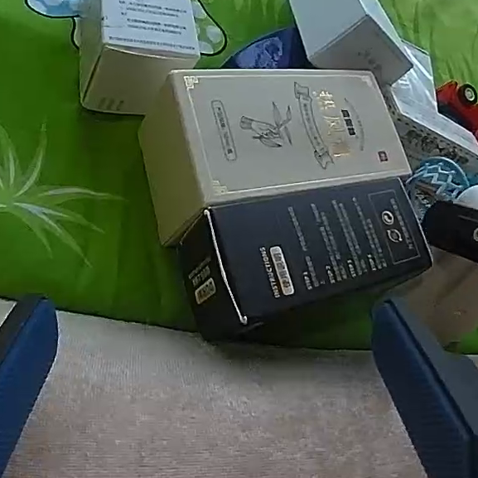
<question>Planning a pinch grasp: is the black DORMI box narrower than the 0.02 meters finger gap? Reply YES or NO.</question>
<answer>NO.</answer>
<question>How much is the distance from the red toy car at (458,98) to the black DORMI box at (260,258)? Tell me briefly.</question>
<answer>Close to 0.180 meters.</answer>
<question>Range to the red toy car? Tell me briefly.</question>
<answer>0.266 meters.</answer>
